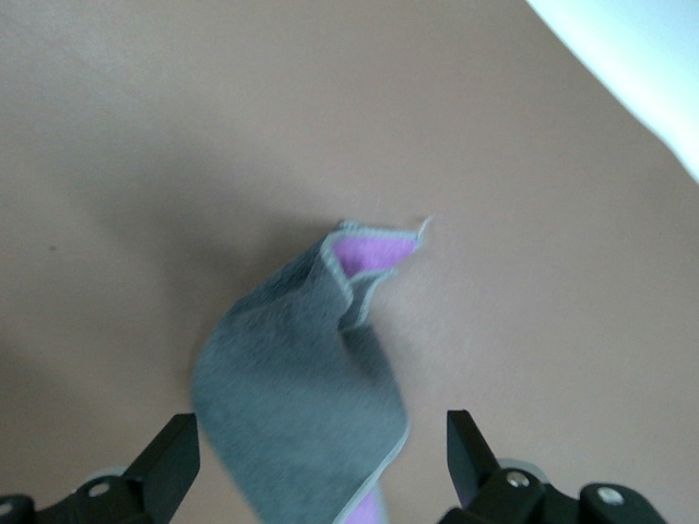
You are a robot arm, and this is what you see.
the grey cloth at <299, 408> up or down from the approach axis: down
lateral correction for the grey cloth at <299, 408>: left
